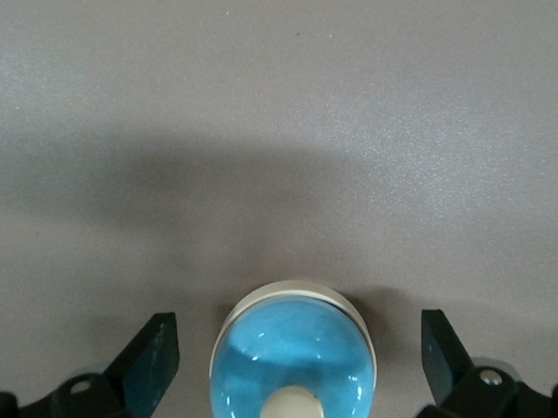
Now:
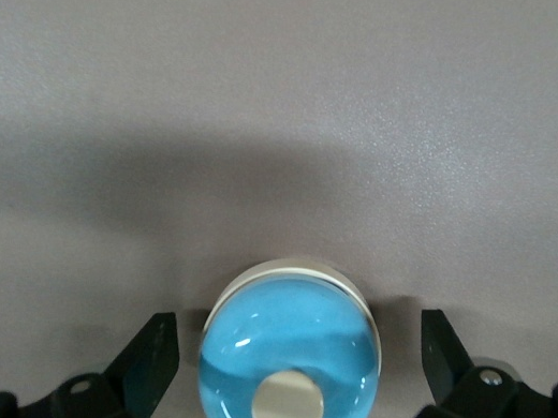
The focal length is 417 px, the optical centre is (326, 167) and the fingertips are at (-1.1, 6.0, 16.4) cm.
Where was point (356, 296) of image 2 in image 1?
[354, 315]
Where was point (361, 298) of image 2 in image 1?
[357, 317]
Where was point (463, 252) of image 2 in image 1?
[457, 251]
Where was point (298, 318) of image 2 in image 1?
[300, 337]
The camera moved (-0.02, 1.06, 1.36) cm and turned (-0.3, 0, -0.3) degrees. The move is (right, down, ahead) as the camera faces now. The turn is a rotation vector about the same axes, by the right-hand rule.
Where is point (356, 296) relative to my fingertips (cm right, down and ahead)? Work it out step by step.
Match in image 1: (354, 315)
Lens distortion: small
Corrected for the turn = (354, 315) rotated by (0.3, 0, 0.3) degrees = (353, 313)
Shift in y = 313 − 296 = 17 px
Pixels from centre = 313 − 167 = 146 px
Depth = (focal length × move down − pixels from centre × move ahead) / shift = (417 × 1.06 − 146 × 1.36) / 17 = (442.02 − 198.56) / 17 = 243.46 / 17 = 14.3 cm
Right of the camera = (x − centre x) × depth / focal length = (356 − 326) × 14.3 / 417 = 1.0 cm
Down from the camera = (y − centre y) × depth / focal length = (296 − 167) × 14.3 / 417 = 4.4 cm
Offset = (right, down, depth) − fingertips = (1.0, 4.4, 14.3) − (-1.1, 6.0, 16.4) = (2.1, -1.6, -2.1) cm
Between the fingers? maybe
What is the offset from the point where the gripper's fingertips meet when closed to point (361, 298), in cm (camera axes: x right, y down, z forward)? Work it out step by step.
Match in image 1: (357, 317)
Lens distortion: small
Corrected for the turn = (357, 317) rotated by (0.3, 0, 0.3) degrees = (356, 315)
Shift in y = 315 − 298 = 17 px
Pixels from centre = 315 − 167 = 148 px
Depth = (focal length × move down − pixels from centre × move ahead) / shift = (417 × 1.06 − 148 × 1.36) / 17 = (442.02 − 201.28) / 17 = 240.74 / 17 = 14.2 cm
Right of the camera = (x − centre x) × depth / focal length = (361 − 326) × 14.2 / 417 = 1.2 cm
Down from the camera = (y − centre y) × depth / focal length = (298 − 167) × 14.2 / 417 = 4.5 cm
Offset = (right, down, depth) − fingertips = (1.2, 4.5, 14.2) − (-1.1, 6.0, 16.4) = (2.3, -1.5, -2.2) cm
Between the fingers? maybe
